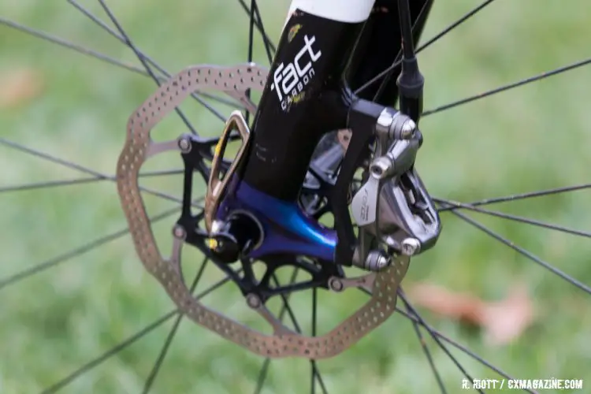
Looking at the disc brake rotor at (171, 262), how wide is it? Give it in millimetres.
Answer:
169 mm
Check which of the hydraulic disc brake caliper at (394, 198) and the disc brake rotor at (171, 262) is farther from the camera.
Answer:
the disc brake rotor
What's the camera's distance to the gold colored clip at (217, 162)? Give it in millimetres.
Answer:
687 mm
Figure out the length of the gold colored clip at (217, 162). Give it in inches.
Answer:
2.4 in
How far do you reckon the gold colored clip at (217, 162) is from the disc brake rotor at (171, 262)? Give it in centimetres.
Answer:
9.3 cm
